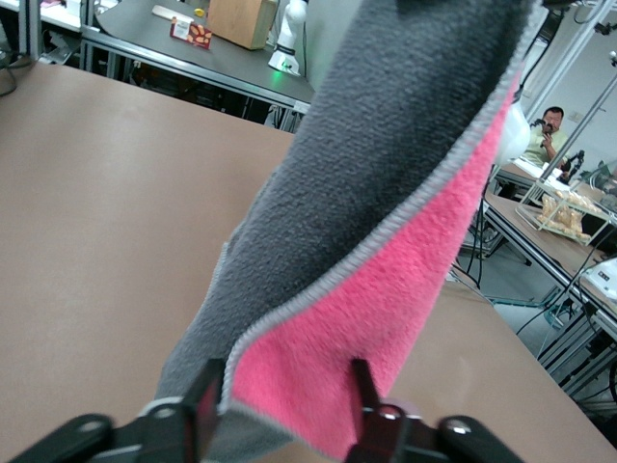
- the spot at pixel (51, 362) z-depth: 42cm
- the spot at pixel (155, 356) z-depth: 47cm
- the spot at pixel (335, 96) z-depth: 12cm
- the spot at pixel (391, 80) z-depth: 12cm
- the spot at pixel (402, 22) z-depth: 11cm
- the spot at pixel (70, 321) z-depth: 47cm
